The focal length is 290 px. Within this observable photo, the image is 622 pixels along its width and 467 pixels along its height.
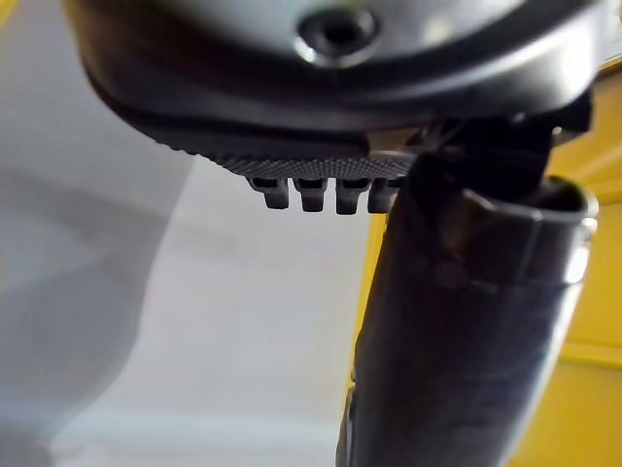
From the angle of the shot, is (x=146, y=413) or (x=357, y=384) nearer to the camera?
(x=357, y=384)

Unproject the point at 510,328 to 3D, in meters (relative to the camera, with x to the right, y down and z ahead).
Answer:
(0.032, 0.013, 0.050)

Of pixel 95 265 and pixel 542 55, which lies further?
pixel 95 265

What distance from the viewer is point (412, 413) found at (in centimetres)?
6.2

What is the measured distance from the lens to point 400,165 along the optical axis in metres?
0.063

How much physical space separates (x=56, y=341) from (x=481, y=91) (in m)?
0.237

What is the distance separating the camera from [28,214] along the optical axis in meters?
0.169

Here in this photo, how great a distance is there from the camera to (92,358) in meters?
0.181

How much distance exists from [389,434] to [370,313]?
0.028m

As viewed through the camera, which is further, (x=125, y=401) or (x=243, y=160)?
(x=125, y=401)

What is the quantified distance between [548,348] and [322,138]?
0.055 m

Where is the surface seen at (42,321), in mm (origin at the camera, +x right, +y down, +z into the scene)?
(-165, 42, 168)

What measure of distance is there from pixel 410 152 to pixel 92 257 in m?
0.211

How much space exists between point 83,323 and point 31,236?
0.059 meters

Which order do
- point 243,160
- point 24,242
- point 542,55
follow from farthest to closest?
point 24,242, point 243,160, point 542,55

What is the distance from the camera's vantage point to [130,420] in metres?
0.191

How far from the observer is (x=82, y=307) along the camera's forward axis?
0.591 feet

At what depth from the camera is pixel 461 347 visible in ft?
0.172

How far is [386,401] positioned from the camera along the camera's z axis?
0.067 m

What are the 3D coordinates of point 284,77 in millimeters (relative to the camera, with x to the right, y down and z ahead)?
(-6, -27, 46)

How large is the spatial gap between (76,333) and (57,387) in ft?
0.105

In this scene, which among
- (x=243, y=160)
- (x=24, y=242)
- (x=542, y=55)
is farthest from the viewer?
(x=24, y=242)

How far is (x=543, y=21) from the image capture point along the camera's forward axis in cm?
4.3
